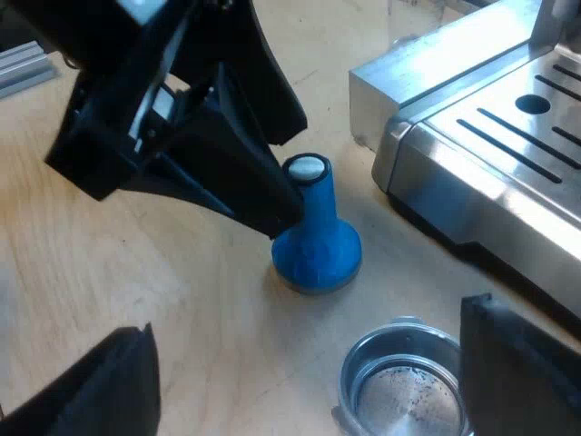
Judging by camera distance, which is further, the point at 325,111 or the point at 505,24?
the point at 325,111

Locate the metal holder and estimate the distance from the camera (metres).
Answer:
(404,381), 0.244 metres

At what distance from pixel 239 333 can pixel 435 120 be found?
157mm

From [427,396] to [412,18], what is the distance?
0.30m

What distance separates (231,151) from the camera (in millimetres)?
197

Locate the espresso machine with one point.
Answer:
(490, 155)

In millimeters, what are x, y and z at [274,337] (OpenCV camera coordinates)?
(-12, 57, 287)

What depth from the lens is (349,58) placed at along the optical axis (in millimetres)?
469

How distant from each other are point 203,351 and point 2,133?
0.28m

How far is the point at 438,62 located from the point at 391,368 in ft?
0.68

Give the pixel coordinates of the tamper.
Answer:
(316,236)

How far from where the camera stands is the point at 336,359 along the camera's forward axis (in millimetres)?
275

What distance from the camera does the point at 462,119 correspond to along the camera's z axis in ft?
1.00

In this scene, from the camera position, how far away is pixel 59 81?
488mm

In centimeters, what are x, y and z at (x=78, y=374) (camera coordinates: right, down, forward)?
(-3.5, 2.3, 8.9)

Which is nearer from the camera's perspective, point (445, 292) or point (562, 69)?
point (445, 292)

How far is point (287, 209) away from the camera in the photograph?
224mm

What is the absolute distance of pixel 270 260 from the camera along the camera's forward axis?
32.4 centimetres

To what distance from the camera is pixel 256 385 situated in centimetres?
27.0

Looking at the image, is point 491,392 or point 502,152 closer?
point 491,392
